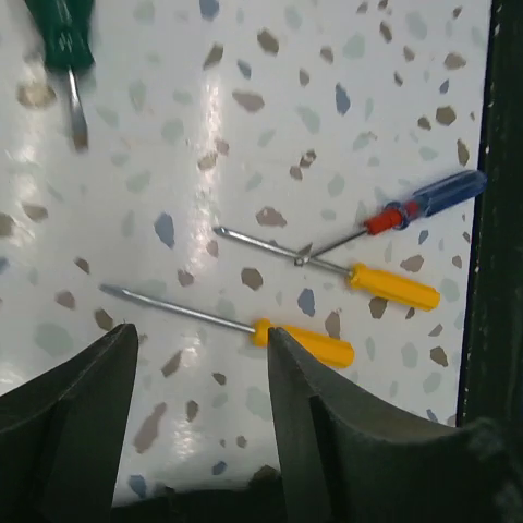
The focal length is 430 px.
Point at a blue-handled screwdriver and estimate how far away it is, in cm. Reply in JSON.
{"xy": [463, 185], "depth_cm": 29.4}
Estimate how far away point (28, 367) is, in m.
0.223
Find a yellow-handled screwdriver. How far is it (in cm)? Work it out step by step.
Location: (335, 353)
Edge pixels: (99, 287), (353, 357)
Size in the image = sqrt((353 - 99)**2 + (357 - 287)**2) = 263 px
Actual size ~ 16.1 cm
Distance from the camera = focal length * actual size / size in the image = 430 * 16.1 / 263 = 26.3 cm
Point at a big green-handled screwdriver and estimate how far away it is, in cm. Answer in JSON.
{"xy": [61, 21], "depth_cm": 19.7}
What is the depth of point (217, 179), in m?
0.254
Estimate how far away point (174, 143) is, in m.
0.244
